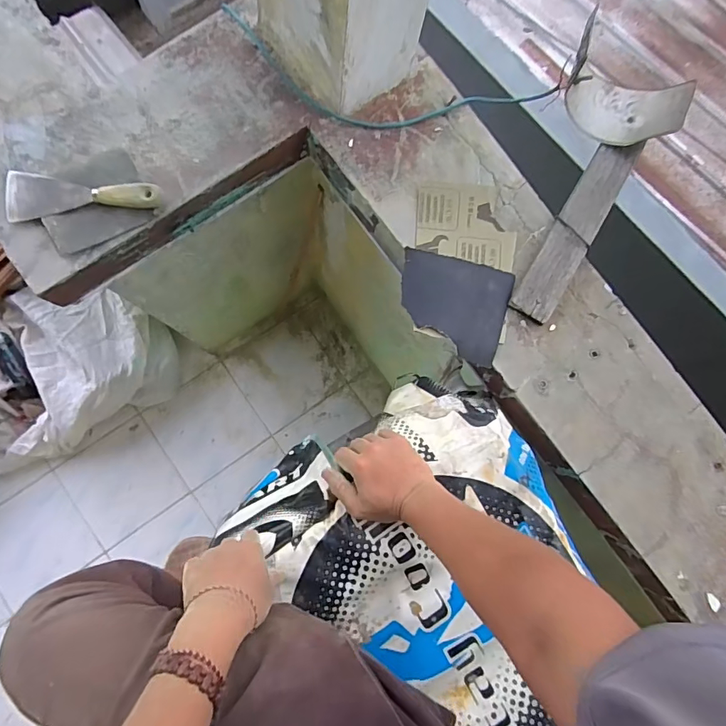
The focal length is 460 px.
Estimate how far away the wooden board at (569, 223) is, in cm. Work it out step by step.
Opposite edges: (619, 147), (526, 316)
Real size parallel to the image plane ≈ 28.5 cm
Size in the image = √((619 − 526)² + (316 − 147)²) = 193 px
Depth = focal length × real size / size in the image = 460 × 28.5 / 193 = 67.9 cm
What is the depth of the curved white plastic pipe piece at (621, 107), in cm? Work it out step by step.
Opposite edges: (564, 100), (690, 105)
Real size parallel to the image plane ≈ 19.0 cm
Size in the image = √((690 − 564)² + (105 − 100)²) = 126 px
Depth = focal length × real size / size in the image = 460 × 19.0 / 126 = 69.4 cm
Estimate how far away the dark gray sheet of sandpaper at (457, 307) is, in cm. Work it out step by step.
Opposite edges: (401, 295), (504, 322)
Real size parallel to the image plane ≈ 15.0 cm
Size in the image = √((504 − 401)² + (322 − 295)²) = 106 px
Depth = focal length × real size / size in the image = 460 × 15.0 / 106 = 65.1 cm
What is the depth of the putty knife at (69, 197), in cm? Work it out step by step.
Opposite edges: (5, 197), (162, 197)
Real size parallel to the image plane ≈ 21.2 cm
Size in the image = 162 − 5 = 157 px
Depth = focal length × real size / size in the image = 460 × 21.2 / 157 = 62.1 cm
